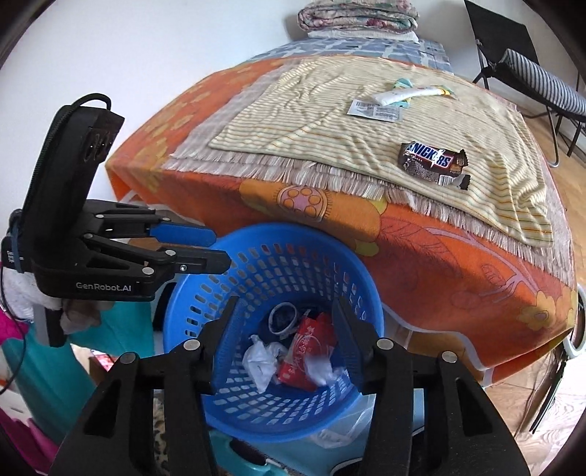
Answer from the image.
farther one between the white tube at (403, 95) and the orange floral cover at (457, 264): The white tube.
the white paper label at (373, 109) depth: 26.9 cm.
the orange floral cover at (457, 264)–the blue perforated basket at (256, 245) distance: 24.0 cm.
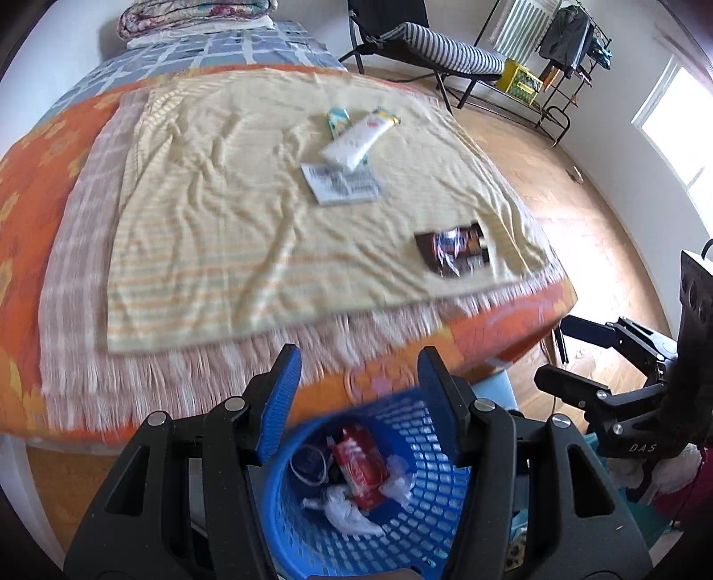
farther one between the red wrapper at (361, 464) and the printed paper label at (343, 183): The red wrapper.
the white tube at (356, 140) depth: 28.5 cm.
the spot at (475, 217)–the printed paper label at (343, 183) distance: 16.5 cm.
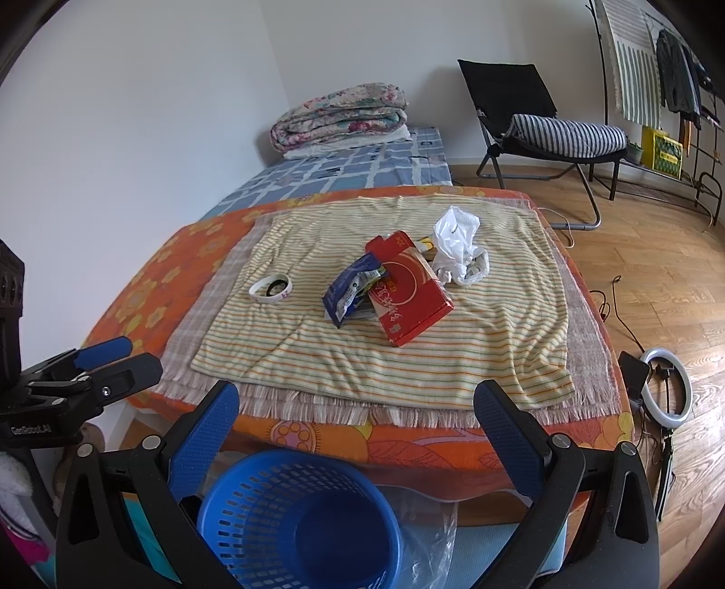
farther one between the black folding chair at (512, 92) and the crumpled white plastic bag at (457, 248): The black folding chair.
the blue wrapper at (346, 293) depth: 34.5 cm.
the red flat box at (408, 293)–the black folding chair at (512, 92) distance: 160.8 cm.
